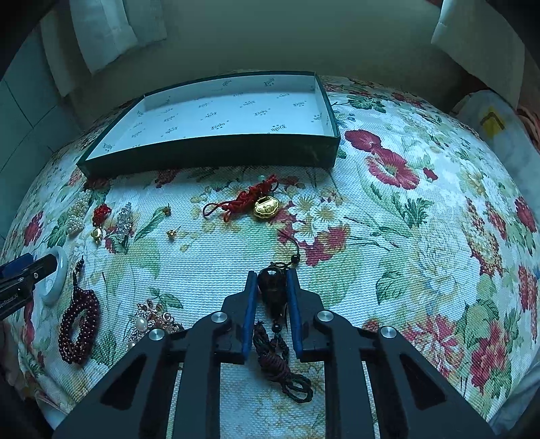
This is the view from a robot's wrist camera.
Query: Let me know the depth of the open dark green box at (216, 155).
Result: 177 mm
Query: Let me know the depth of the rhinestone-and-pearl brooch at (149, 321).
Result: 103 mm
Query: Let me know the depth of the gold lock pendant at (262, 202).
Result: 156 mm
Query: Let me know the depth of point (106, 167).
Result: 186 mm
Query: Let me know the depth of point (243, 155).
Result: 177 mm
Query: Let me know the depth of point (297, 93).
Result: 282 mm
